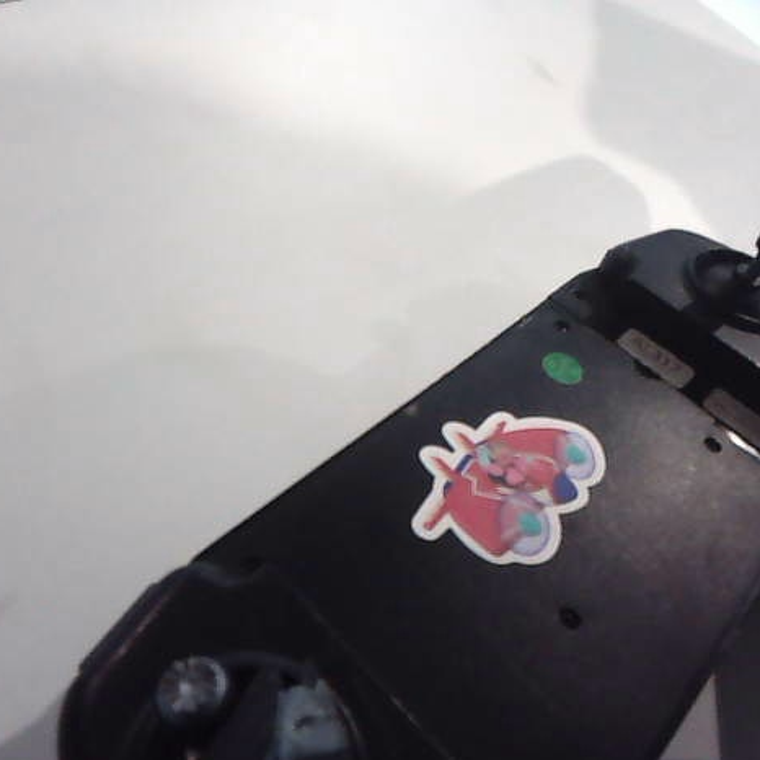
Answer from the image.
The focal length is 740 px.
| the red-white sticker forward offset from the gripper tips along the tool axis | 6.6 centimeters |
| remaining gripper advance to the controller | 4.1 centimeters |
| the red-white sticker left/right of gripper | right |
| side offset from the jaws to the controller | 3.6 centimeters to the right |
